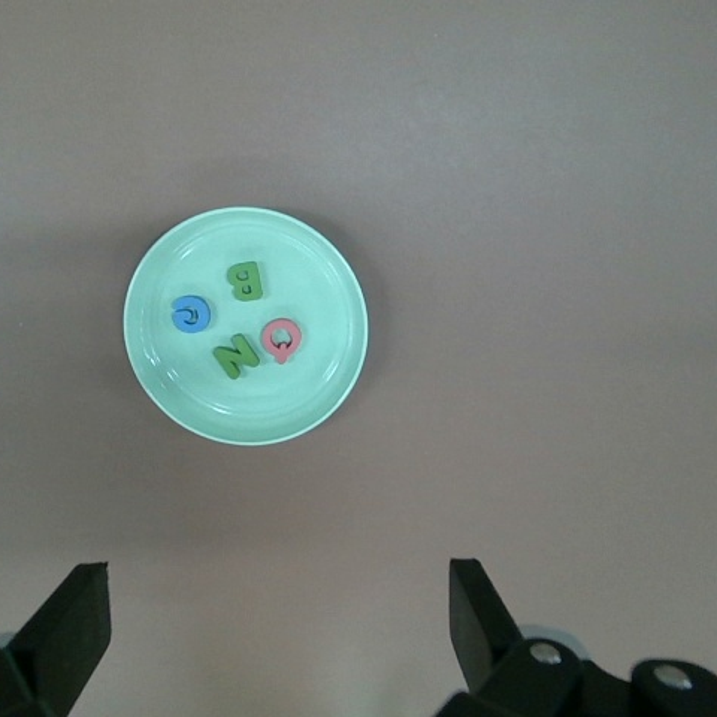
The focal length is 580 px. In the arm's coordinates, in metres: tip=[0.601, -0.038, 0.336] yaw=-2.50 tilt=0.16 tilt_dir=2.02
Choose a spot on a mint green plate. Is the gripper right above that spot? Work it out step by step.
Mint green plate: pixel (247, 323)
Where the gripper would land: (312, 324)
Gap right in the image ≈ -0.055 m
Gap up in the image ≈ 0.001 m
Image right, in the arm's axes = (cos(yaw), sin(yaw)) = (cos(-2.50), sin(-2.50)) = (-0.801, -0.598)
Image up, in the arm's axes = (-sin(yaw), cos(yaw)) = (0.598, -0.801)
Move = gap right · image right + gap up · image up = -0.055 · (-0.801, -0.598) + 0.001 · (0.598, -0.801) = (0.045, 0.032) m
Goal = tip + move = (0.601, -0.038) + (0.045, 0.032) = (0.646, -0.006) m
Distance to move = √(0.045² + 0.032²) = 0.055 m
Lined up (within 0.02 m)? 0.055 ≥ 0.02, so no
